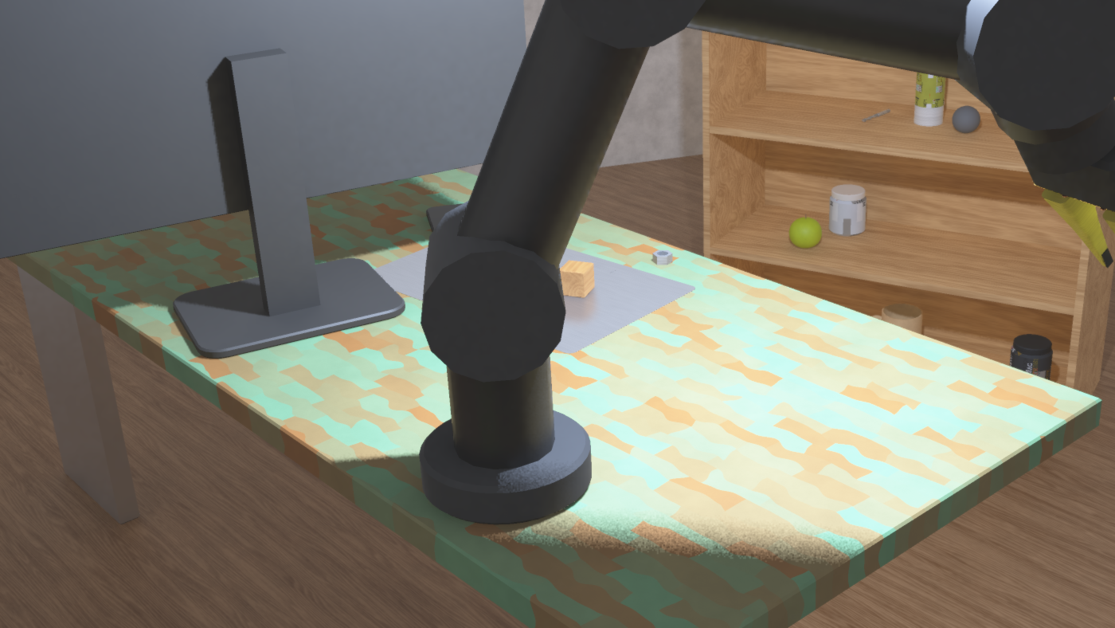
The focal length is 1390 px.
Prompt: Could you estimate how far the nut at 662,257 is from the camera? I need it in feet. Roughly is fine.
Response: 5 ft.

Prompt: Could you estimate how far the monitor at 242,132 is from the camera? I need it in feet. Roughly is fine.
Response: 4 ft.

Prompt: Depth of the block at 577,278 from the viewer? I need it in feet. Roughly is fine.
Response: 5 ft.

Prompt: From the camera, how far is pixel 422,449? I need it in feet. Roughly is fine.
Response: 4 ft.

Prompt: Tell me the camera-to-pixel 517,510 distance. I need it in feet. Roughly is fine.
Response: 4 ft.

